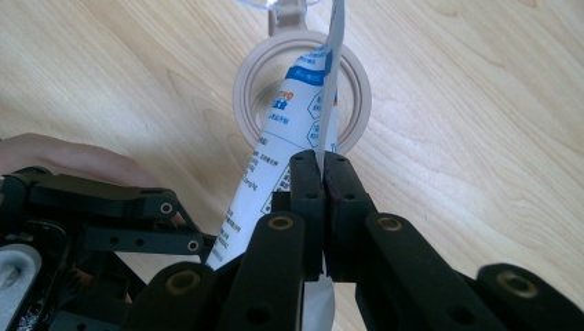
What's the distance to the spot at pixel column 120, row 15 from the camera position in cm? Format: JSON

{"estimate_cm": 25.3}

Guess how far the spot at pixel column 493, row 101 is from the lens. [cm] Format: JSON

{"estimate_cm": 27.2}

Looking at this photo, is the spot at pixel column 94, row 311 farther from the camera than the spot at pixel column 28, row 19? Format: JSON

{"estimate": false}

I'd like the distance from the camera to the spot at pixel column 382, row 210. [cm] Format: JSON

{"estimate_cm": 26.6}

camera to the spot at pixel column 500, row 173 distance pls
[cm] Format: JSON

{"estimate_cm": 27.3}

